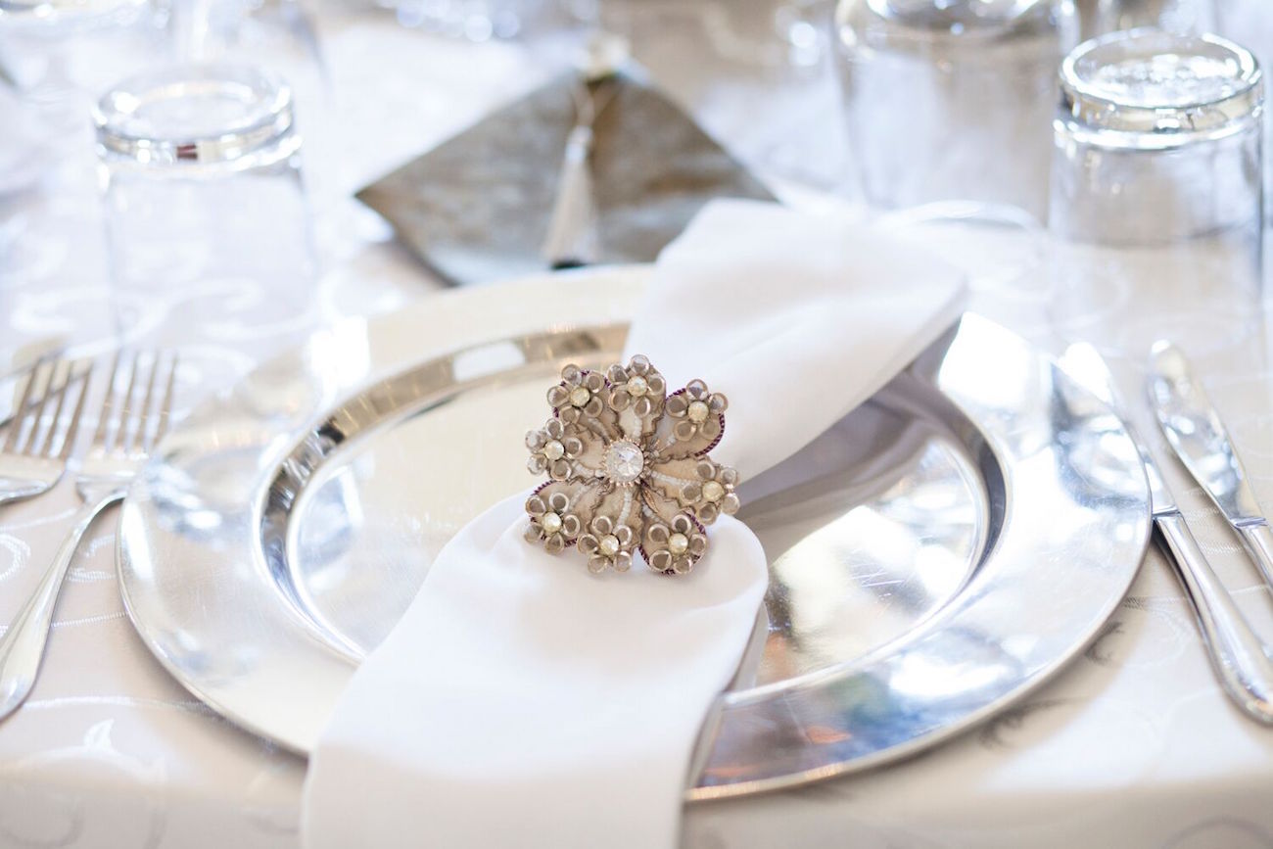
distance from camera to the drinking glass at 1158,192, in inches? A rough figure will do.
The drinking glass at 1158,192 sits about 30 inches away.

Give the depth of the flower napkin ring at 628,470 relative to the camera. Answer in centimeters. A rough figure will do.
62 centimeters or so.

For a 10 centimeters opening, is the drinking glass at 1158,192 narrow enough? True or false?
true

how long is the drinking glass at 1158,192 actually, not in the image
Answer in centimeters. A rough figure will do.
It's 12 centimeters long.

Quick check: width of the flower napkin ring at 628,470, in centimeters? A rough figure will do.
Somewhere near 6 centimeters.

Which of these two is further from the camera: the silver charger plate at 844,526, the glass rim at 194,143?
The glass rim is more distant.

